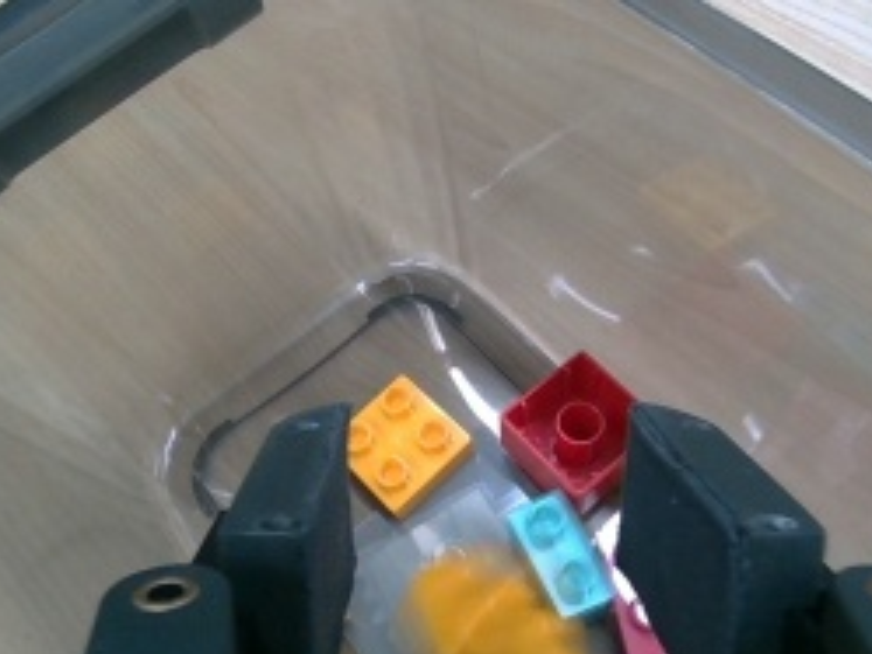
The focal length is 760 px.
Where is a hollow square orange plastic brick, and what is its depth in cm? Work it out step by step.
Pixel: (407, 442)
Endpoints: (363, 485), (440, 408)
Apparent size = √((440 - 363)² + (485 - 408)²) = 109 px
Actual size ≈ 3.2 cm
Distance from the camera = focal length · actual size / apparent size = 760 · 3.2 / 109 = 22.3 cm
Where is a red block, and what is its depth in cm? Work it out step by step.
Pixel: (565, 428)
Endpoints: (531, 478), (623, 386)
Apparent size = √((623 - 531)² + (478 - 386)²) = 130 px
Actual size ≈ 3.5 cm
Distance from the camera = focal length · actual size / apparent size = 760 · 3.5 / 130 = 20.5 cm
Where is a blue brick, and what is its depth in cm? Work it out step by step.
Pixel: (548, 533)
Endpoints: (530, 500), (594, 613)
Apparent size = √((594 - 530)² + (613 - 500)²) = 130 px
Actual size ≈ 3.2 cm
Distance from the camera = focal length · actual size / apparent size = 760 · 3.2 / 130 = 18.7 cm
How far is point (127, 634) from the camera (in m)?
0.063
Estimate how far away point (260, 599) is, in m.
0.074
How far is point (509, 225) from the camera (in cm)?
21.7
